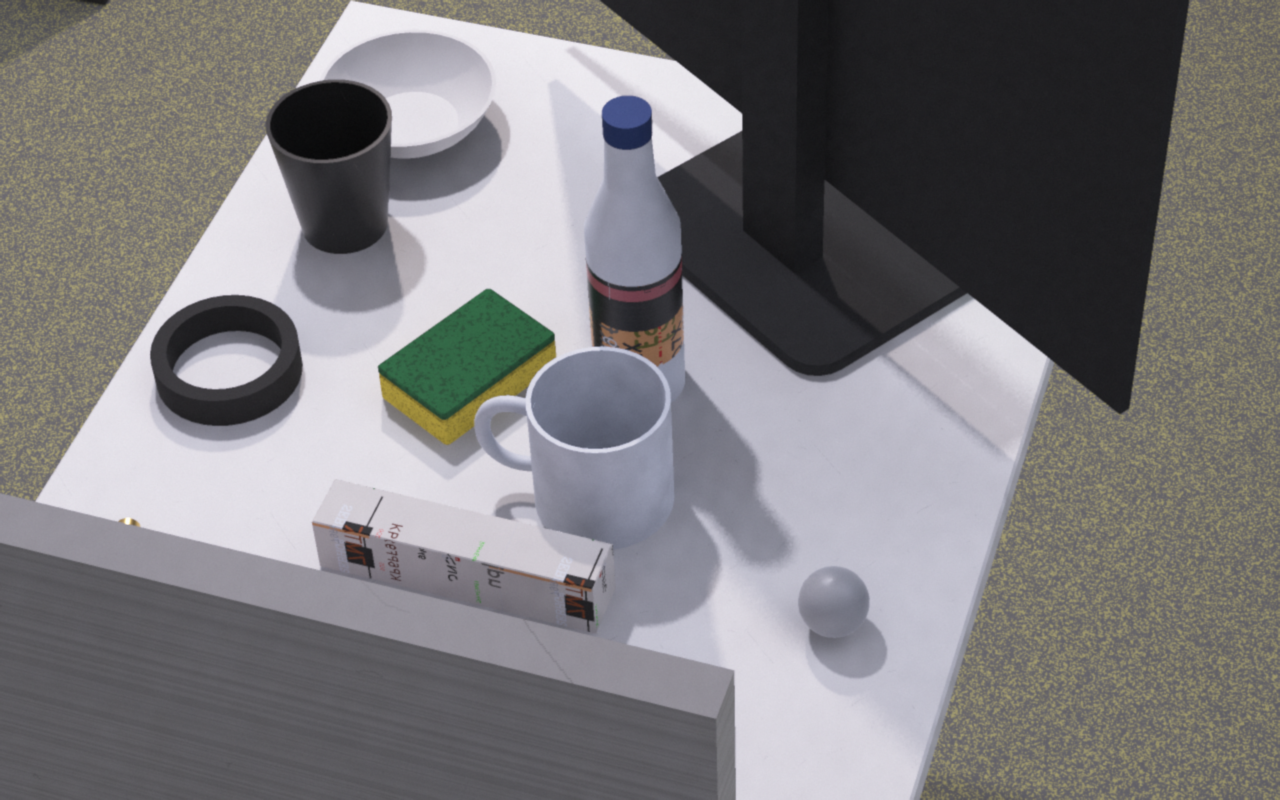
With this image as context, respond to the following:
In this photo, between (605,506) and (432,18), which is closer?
(605,506)

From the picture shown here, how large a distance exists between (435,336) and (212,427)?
15.6 cm

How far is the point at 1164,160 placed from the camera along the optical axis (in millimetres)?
1471

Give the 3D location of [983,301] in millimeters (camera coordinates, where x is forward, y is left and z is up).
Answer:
(1680, -216, 62)

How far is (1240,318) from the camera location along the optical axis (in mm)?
2695

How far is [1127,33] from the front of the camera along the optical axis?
1.433 m

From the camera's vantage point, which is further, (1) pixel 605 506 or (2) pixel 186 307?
(2) pixel 186 307

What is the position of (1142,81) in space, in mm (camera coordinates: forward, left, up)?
(1442, -271, 172)

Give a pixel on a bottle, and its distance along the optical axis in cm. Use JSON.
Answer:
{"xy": [635, 248], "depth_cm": 163.3}

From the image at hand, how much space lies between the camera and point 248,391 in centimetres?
172.9

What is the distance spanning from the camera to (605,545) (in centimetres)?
160.5

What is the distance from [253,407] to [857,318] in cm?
40.1

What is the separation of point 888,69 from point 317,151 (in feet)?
1.426

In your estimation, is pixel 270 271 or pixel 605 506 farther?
pixel 270 271

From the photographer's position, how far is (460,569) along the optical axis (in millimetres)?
1611

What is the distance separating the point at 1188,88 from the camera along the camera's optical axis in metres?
2.938

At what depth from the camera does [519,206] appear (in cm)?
187.5

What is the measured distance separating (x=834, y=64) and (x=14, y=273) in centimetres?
135.7
